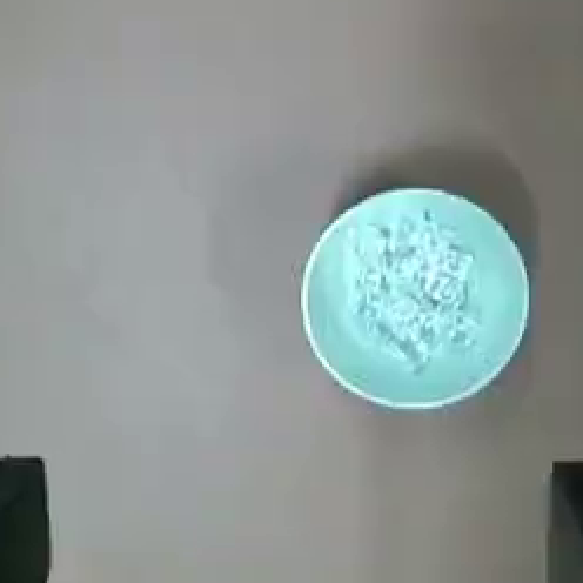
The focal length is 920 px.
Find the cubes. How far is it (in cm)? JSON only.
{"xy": [417, 287], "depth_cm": 57.6}
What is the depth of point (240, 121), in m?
0.578
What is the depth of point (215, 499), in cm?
61.0
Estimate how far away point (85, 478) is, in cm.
60.8
